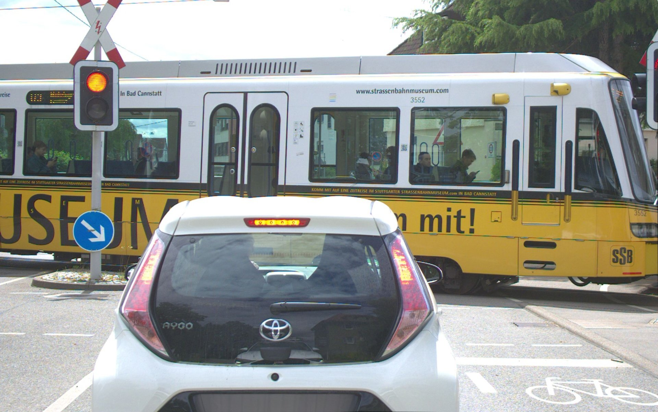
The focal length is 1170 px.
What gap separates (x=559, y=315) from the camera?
14.9 metres

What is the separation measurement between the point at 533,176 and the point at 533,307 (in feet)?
6.95

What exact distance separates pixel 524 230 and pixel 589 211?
3.25 feet

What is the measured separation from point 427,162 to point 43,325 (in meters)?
9.21

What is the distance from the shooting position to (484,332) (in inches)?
516

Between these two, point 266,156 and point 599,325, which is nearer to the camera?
point 599,325

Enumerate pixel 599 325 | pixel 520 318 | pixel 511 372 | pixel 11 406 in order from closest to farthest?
pixel 11 406, pixel 511 372, pixel 599 325, pixel 520 318

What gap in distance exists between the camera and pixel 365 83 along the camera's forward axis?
722 inches

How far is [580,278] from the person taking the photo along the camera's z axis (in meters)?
17.2

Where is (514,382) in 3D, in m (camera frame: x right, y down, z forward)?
(1.52, 1.45, 9.53)

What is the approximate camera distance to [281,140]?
62.1 ft

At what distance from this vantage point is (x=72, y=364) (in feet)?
32.9

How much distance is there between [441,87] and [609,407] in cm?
999

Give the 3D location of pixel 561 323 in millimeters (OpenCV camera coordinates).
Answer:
(2836, 1455, 14175)

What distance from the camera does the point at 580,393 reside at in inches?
355

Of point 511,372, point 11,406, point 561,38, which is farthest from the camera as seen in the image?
point 561,38

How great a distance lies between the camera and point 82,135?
2043 cm

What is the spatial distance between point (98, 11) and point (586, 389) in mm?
10444

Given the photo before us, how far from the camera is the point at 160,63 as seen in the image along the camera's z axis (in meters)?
20.3

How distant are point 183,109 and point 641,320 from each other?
8758 mm

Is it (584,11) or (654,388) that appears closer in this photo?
(654,388)

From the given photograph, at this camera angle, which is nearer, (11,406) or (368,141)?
(11,406)

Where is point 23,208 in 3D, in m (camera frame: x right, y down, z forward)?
(-5.39, 0.12, 20.85)
